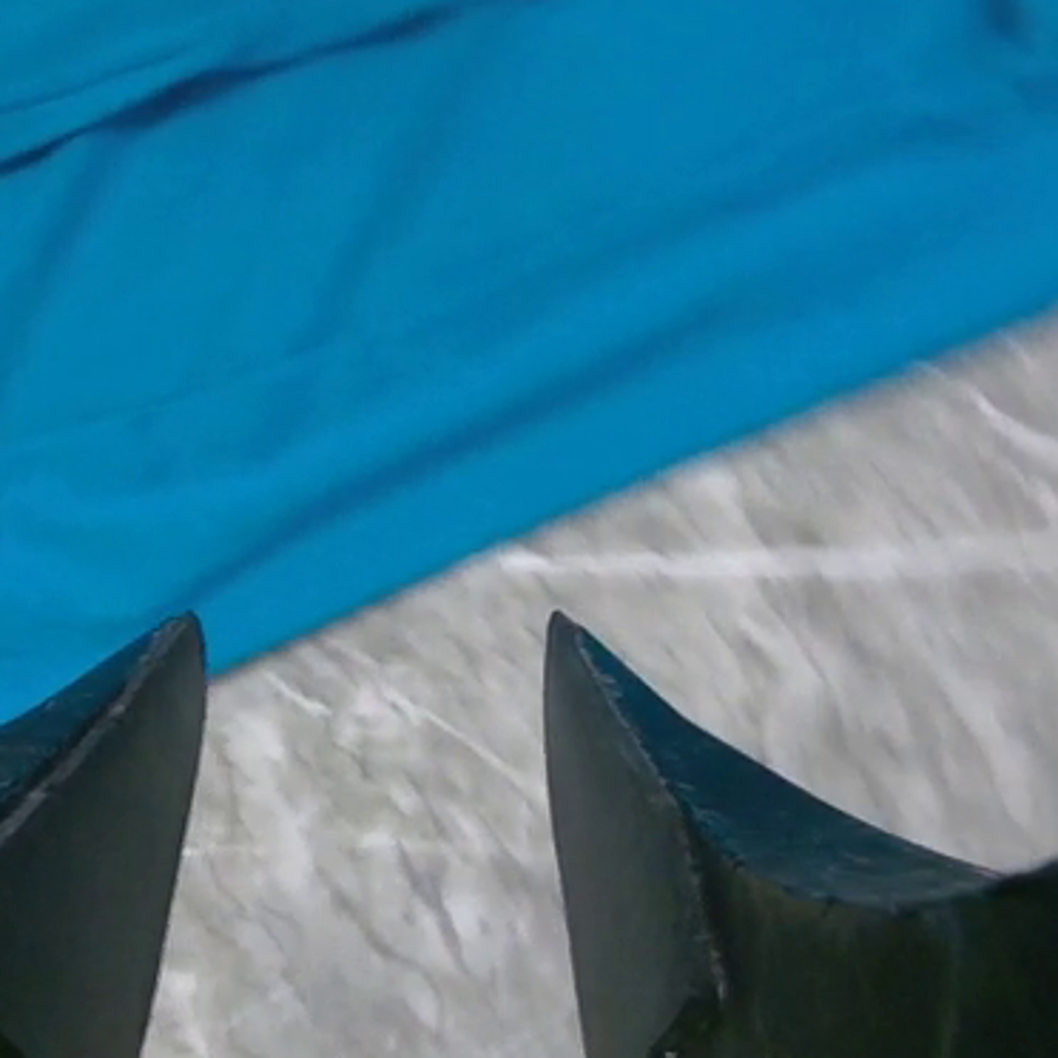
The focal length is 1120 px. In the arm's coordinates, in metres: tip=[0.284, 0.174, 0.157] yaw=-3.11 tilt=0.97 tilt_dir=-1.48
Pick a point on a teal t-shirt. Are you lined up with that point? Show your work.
Teal t-shirt: at (118, 228)
Where the gripper would land if lowered straight down: (445, 629)
Offset right in the picture ≈ -0.090 m
Offset up in the picture ≈ 0.109 m
Picture right, in the arm's axes = (cos(yaw), sin(yaw)) = (cos(-3.11), sin(-3.11)) = (-1.000, -0.032)
Picture up, in the arm's axes = (-sin(yaw), cos(yaw)) = (0.032, -1.000)
Move = offset right × picture right + offset up × picture up = -0.090 × (-1.000, -0.032) + 0.109 × (0.032, -1.000) = (0.093, -0.106) m
Goal = tip + move = (0.284, 0.174) + (0.093, -0.106) = (0.377, 0.068) m
Length of the move = √(0.093² + (-0.106)²) = 0.141 m
Lined up (within 0.02 m)? 0.141 ≥ 0.02, so no
